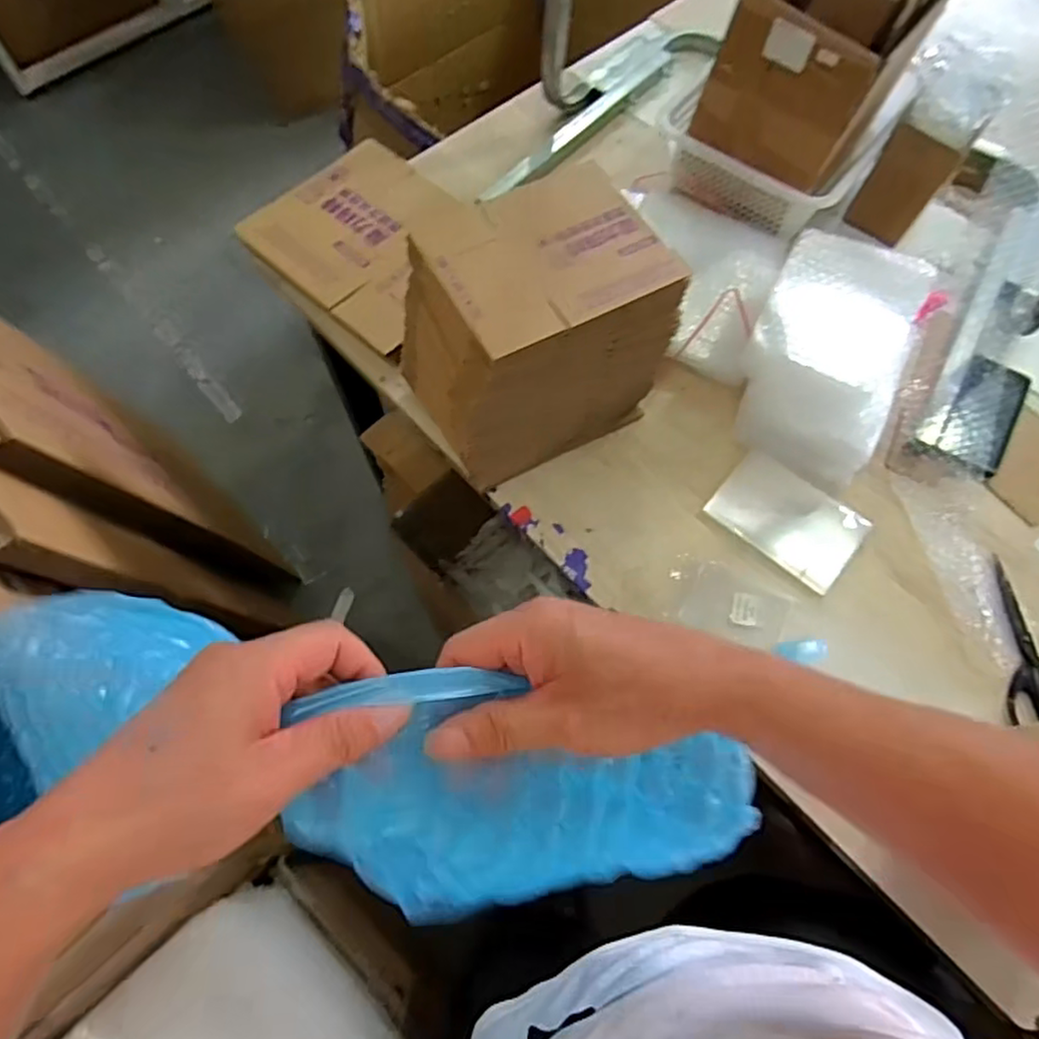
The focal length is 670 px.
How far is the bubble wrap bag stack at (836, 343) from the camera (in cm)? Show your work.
Edges: (866, 242), (788, 468)
Physical span ≈ 27.9 cm
Apparent span = √((866 − 788)² + (468 − 242)²) = 239 px
Distance = focal length × physical span / apparent span = 670 × 27.9 / 239 = 78.2 cm
